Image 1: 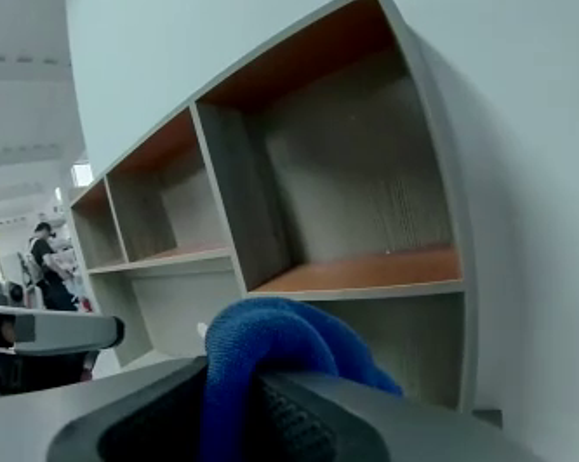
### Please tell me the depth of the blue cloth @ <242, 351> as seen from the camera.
It's 92mm away.

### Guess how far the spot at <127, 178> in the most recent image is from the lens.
Depth: 504mm.

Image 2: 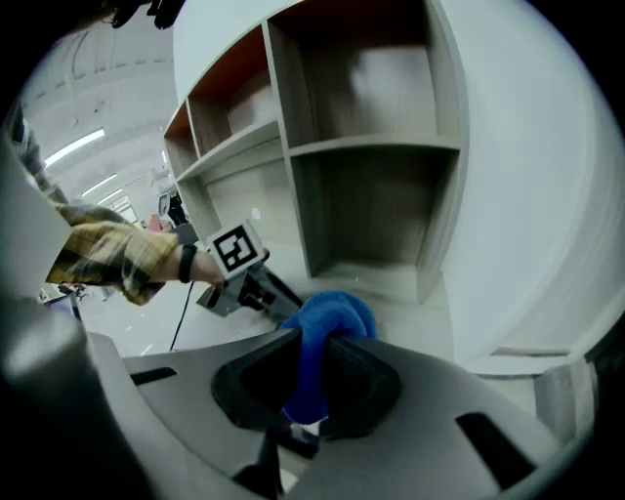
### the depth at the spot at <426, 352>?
It's 174mm away.

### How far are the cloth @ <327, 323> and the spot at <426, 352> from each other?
approx 221mm

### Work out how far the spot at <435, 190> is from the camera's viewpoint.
240mm or so.

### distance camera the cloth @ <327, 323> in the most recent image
93mm or so.

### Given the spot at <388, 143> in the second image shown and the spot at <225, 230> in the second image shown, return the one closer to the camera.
The spot at <388, 143> in the second image shown is closer.

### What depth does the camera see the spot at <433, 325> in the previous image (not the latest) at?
That's 369mm.

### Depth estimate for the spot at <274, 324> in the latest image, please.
Depth: 264mm.

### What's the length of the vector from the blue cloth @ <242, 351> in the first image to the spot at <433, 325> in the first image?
roughly 372mm

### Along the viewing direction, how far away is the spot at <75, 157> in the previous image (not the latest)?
Estimated at 2951mm.

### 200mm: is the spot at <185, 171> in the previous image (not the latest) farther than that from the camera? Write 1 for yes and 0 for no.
1

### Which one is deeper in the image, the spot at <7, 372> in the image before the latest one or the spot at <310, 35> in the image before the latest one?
The spot at <310, 35> in the image before the latest one, by depth.

